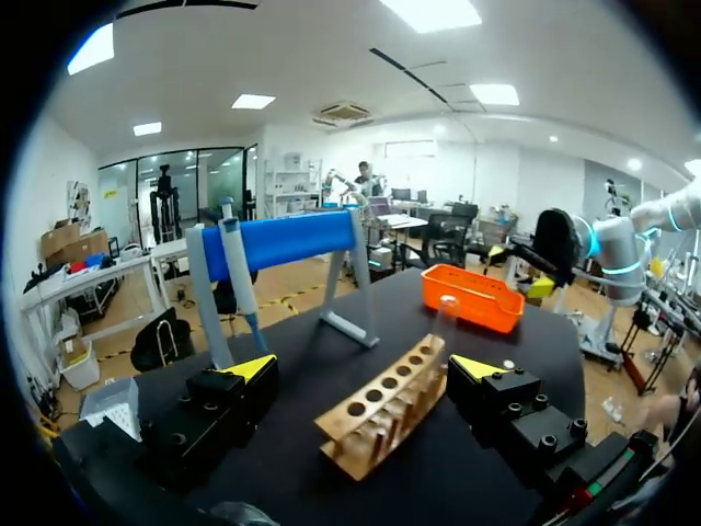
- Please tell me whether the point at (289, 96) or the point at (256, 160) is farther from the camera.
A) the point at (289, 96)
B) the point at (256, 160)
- B) the point at (256, 160)
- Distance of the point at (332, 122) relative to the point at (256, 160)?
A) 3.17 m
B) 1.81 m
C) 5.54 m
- B) 1.81 m
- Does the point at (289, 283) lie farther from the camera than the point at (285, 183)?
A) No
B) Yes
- A) No
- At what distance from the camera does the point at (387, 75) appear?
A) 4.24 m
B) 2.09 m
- B) 2.09 m
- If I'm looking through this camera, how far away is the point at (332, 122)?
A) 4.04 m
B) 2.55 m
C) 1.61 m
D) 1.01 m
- A) 4.04 m
